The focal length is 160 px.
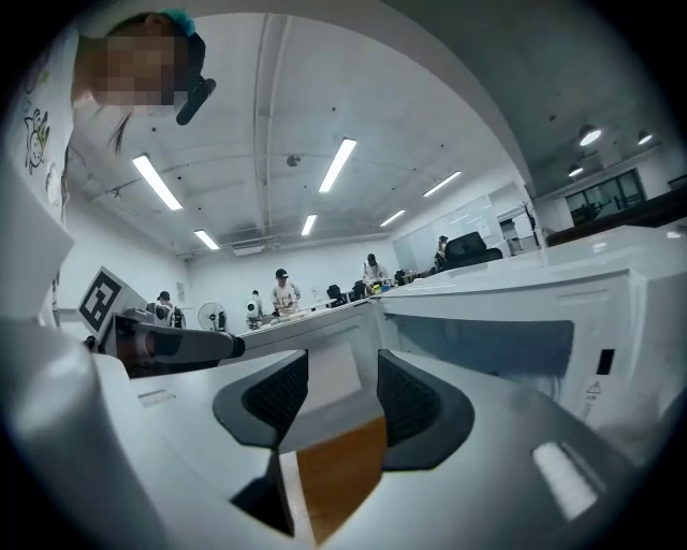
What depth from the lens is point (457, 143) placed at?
2694mm

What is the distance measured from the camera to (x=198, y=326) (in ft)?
11.945

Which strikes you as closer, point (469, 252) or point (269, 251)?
point (469, 252)

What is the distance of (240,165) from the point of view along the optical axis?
2.215 m

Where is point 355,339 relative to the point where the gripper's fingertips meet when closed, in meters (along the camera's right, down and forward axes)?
(0.032, 0.073, 0.183)

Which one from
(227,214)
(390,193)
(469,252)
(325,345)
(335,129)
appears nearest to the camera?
(325,345)

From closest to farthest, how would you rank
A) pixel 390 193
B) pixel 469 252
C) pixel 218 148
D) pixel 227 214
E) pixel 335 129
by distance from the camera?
pixel 469 252 < pixel 218 148 < pixel 335 129 < pixel 227 214 < pixel 390 193

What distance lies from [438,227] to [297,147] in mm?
4459

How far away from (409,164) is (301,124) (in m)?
2.718

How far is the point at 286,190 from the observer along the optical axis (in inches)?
133.51

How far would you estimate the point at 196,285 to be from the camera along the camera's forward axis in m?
3.879

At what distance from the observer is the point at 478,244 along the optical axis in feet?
3.388

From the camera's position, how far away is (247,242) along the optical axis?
14.593ft

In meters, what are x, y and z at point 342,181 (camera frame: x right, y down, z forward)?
(0.011, -2.169, 3.550)

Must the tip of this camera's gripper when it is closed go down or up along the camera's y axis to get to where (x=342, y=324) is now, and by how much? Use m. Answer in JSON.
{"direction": "down", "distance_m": 0.041}

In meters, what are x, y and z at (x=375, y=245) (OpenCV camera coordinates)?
(1.230, -1.016, 5.990)

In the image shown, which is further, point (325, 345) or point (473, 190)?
point (473, 190)

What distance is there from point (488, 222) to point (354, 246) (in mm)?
4371

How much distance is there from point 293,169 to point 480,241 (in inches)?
129.03

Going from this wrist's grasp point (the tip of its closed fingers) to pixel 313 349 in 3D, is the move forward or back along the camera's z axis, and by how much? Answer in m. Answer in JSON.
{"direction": "forward", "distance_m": 0.150}

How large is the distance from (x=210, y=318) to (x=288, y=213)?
368.7cm

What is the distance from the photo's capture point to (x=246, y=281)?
15.024ft

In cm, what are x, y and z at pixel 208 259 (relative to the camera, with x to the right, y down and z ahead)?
(-416.1, -40.4, 420.5)

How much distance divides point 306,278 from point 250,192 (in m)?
3.061

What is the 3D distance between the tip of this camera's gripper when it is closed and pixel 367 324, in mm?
207

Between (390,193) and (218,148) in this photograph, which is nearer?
(218,148)

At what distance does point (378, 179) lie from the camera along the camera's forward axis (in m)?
3.799
